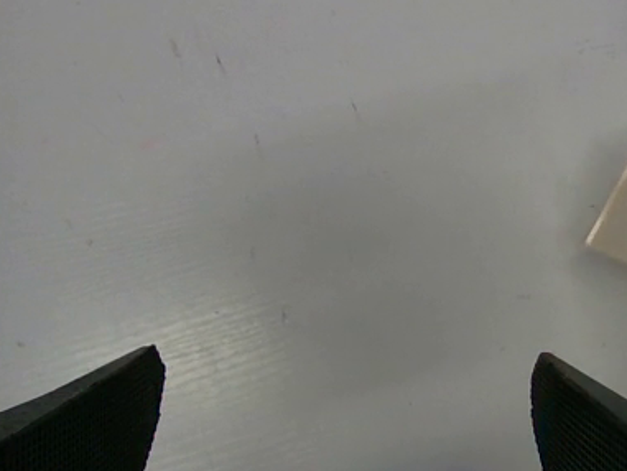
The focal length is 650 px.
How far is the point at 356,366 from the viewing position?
14.25 inches

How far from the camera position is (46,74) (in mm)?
398

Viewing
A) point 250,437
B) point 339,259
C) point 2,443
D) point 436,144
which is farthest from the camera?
point 436,144

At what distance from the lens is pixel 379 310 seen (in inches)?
14.63

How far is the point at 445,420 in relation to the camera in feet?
1.168

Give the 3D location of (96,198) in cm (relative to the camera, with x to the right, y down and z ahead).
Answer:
(-12.3, -2.0, 38.0)

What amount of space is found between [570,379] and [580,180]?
31.7cm

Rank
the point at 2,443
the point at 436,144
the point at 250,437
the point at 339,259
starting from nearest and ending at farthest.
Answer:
the point at 2,443
the point at 250,437
the point at 339,259
the point at 436,144

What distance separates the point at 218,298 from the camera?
1.207ft

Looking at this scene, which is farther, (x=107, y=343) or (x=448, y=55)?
(x=448, y=55)

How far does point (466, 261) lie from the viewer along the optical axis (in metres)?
0.383

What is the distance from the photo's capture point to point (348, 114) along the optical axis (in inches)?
15.91

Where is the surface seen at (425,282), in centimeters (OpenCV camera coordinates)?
(6.7, 2.8, 37.8)

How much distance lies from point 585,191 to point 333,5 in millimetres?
200

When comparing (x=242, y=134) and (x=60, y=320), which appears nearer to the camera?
(x=60, y=320)

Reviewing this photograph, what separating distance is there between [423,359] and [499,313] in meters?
0.055

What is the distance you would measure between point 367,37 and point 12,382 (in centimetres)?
29.1

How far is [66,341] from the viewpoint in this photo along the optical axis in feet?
1.170

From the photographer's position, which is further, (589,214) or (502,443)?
(589,214)

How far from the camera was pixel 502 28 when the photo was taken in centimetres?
42.9

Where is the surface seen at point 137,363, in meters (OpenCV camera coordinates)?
(-0.037, 0.027, 0.137)

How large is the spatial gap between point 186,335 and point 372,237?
0.120 metres

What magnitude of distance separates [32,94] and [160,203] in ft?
0.326
